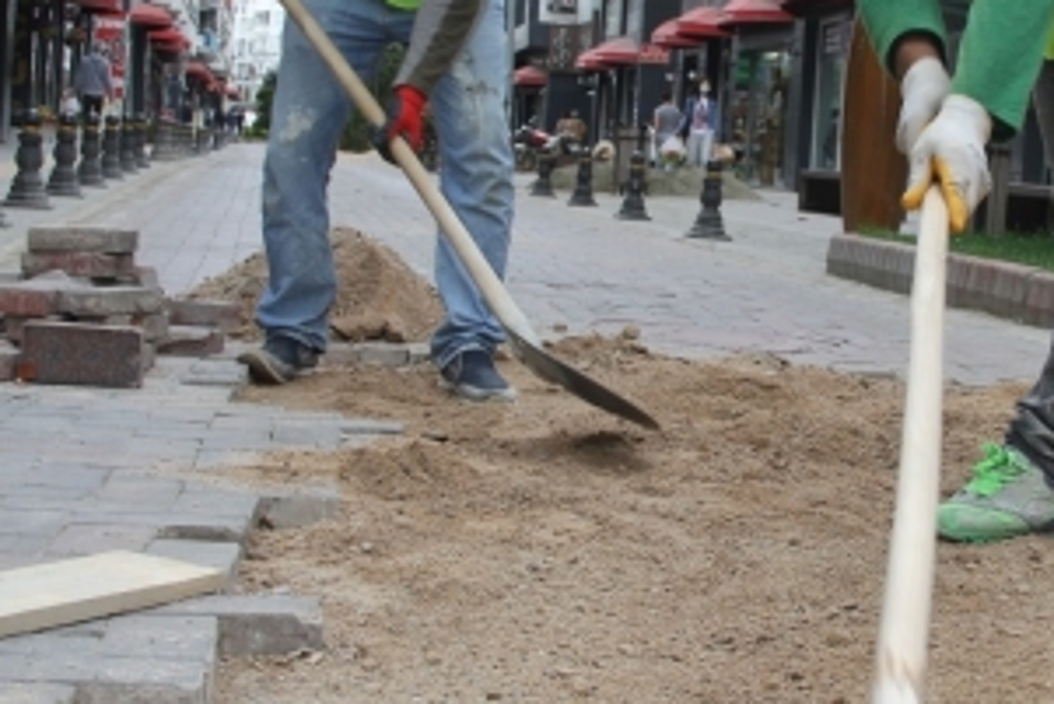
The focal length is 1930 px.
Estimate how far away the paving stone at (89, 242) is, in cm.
527.0
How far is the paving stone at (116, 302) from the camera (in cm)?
480.5
